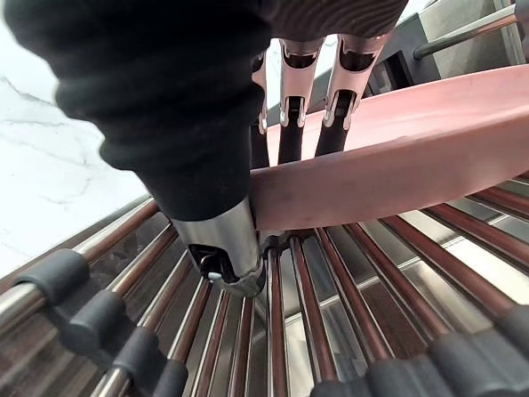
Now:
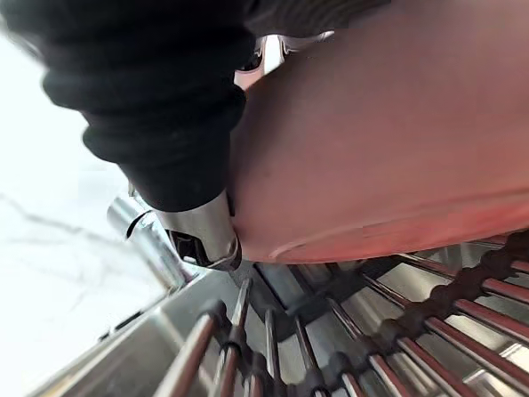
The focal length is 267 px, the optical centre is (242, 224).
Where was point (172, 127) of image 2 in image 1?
on the gripper
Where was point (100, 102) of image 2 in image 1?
on the gripper
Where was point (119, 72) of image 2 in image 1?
on the gripper
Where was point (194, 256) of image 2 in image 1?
on the gripper
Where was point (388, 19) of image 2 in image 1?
out of view
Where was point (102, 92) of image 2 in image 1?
on the gripper
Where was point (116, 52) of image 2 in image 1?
on the gripper
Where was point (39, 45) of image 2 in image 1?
on the gripper
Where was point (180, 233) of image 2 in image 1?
on the gripper
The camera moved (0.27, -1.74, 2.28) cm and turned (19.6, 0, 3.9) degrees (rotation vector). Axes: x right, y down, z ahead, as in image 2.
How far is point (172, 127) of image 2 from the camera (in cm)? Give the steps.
In image 1: it moves with the camera, so can't triangulate
Estimated depth ≈ 6.6 cm
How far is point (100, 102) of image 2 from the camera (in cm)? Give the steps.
In image 1: it moves with the camera, so can't triangulate
Estimated depth ≈ 5.8 cm
